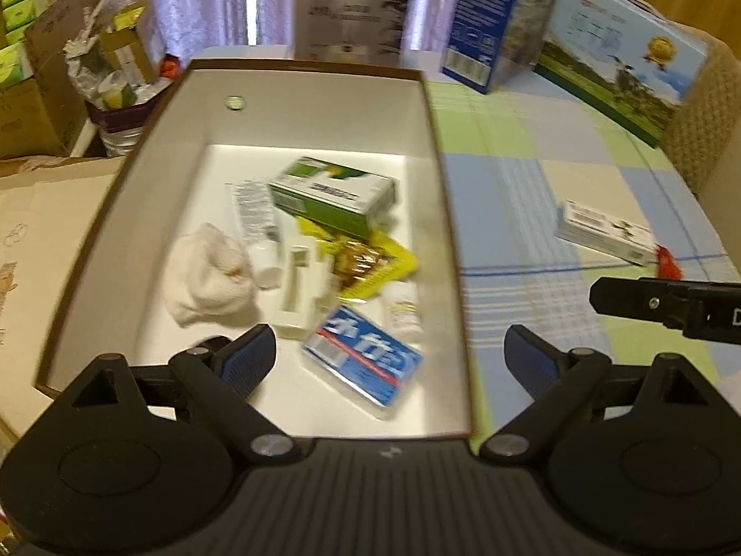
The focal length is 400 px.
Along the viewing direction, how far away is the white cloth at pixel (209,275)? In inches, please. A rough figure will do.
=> 11 in.
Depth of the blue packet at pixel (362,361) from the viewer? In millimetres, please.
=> 278 mm.
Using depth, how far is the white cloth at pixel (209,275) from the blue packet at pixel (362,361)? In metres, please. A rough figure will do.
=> 0.13 m.
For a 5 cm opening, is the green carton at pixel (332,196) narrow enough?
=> No.
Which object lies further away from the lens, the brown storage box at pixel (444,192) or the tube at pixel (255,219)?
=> The tube.
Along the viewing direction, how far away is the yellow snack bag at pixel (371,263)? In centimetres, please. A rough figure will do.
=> 35 cm.
